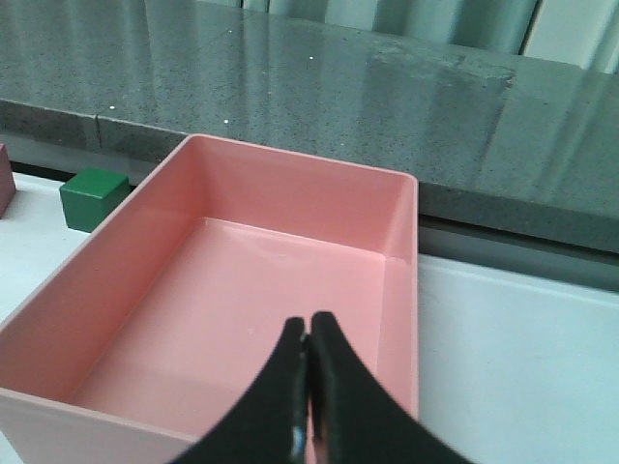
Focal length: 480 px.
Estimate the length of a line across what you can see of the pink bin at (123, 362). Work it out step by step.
True size ≈ 25.5 cm
Edges: (27, 299), (416, 299)
Size in pixels = 416 - 27 = 389 px
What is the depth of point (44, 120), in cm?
53.2
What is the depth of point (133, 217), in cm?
39.5
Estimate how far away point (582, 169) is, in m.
0.568
